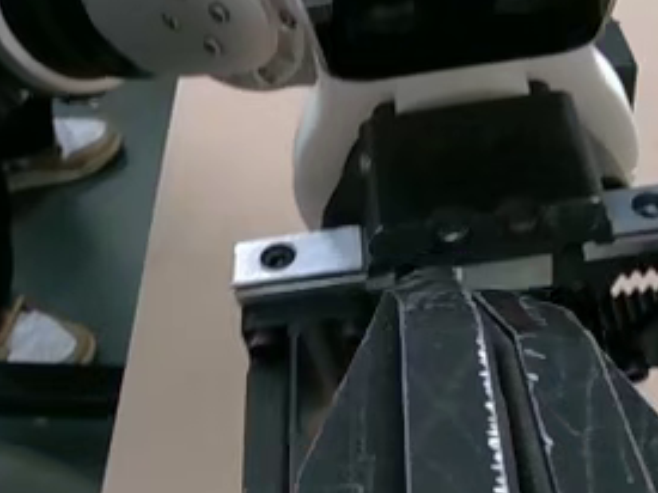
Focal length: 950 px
camera to the spot at pixel <178, 329> distance pls
(in millimetres)
Answer:
Around 344mm
closer one? the spot at pixel <340, 472> / the spot at pixel <400, 187>
Answer:
The spot at pixel <340, 472>
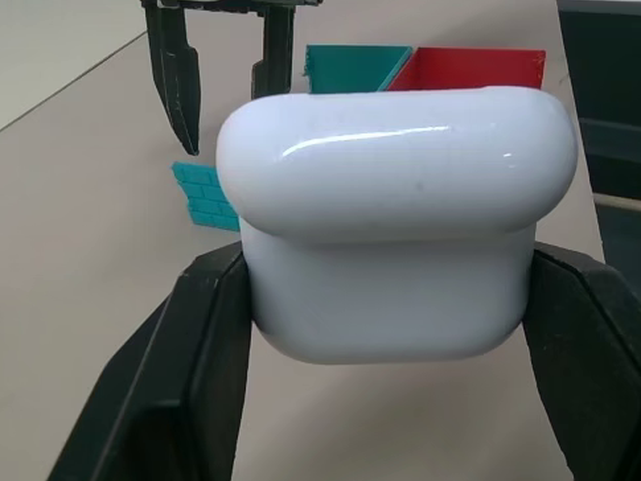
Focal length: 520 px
camera to the spot at pixel <11, 106> distance pls
(in millimetres)
Answer:
Around 396mm
closer one? the spot at pixel <325, 439> / the spot at pixel <320, 362>
Answer:
The spot at pixel <320, 362>
